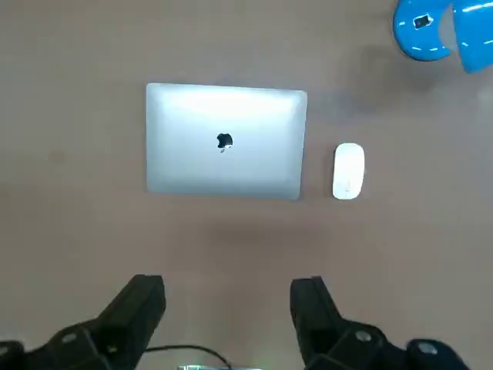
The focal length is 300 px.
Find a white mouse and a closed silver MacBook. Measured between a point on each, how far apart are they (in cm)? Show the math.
White mouse: pixel (348, 172), depth ≈ 58.5 cm
Closed silver MacBook: pixel (225, 140), depth ≈ 57.5 cm
Offset across the image ≈ 24.9 cm
Depth offset = 58.5 - 57.5 = 1.0 cm
Straight-line distance = √(offset across the image² + depth offset²) = √(24.9² + 1.0²) = 24.9 cm
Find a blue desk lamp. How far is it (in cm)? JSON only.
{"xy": [420, 31], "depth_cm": 53.6}
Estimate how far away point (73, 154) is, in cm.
58.5
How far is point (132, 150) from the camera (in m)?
0.58
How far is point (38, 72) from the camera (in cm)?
55.5
